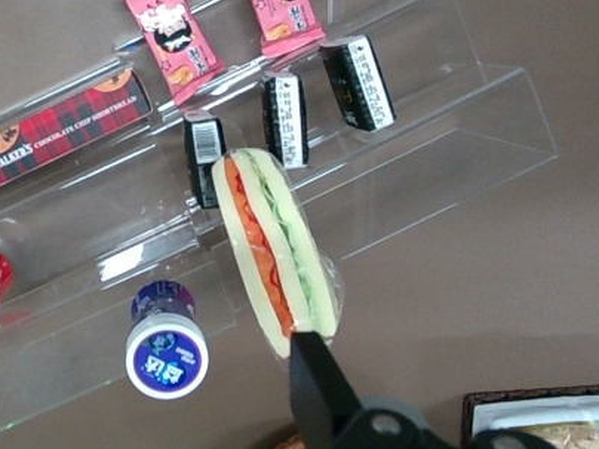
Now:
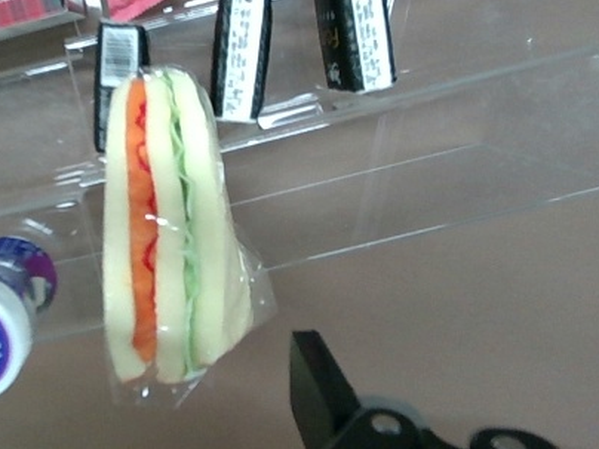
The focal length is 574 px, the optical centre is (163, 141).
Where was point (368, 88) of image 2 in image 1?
[378, 127]
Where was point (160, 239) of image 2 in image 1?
[278, 265]
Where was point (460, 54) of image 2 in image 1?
[429, 65]
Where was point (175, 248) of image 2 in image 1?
[290, 269]
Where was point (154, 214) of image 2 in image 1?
[269, 250]
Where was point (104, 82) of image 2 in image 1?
[199, 161]
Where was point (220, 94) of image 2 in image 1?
[279, 152]
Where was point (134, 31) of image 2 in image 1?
[213, 122]
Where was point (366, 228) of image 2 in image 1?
[386, 209]
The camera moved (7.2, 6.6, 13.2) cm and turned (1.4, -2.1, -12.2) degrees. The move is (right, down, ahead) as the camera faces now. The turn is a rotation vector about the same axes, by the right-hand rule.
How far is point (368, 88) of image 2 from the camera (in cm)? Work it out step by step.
Match in image 1: (378, 127)
Lens distortion: small
Corrected for the turn = (378, 127) rotated by (-1.4, 2.1, 12.2) degrees = (399, 190)
Disparity in y = 190 - 88 = 102 px
Pixels from centre = 190 - 141 = 49 px
Depth = (focal length * move down - pixels from centre * move ahead) / disparity = (574 * 6.6 - 49 * 13.2) / 102 = (3788.4 - 646.8) / 102 = 3141.6 / 102 = 30.8 cm
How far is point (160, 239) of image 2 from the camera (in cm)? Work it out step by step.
Match in image 1: (278, 265)
Lens distortion: small
Corrected for the turn = (278, 265) rotated by (-1.4, 2.1, 12.2) degrees = (270, 305)
Disparity in x = 270 - 160 = 110 px
Pixels from centre = 270 - 163 = 107 px
Depth = (focal length * move right - pixels from centre * move ahead) / disparity = (574 * 7.2 - 107 * 13.2) / 110 = (4132.8 - 1412.4) / 110 = 2720.4 / 110 = 24.7 cm
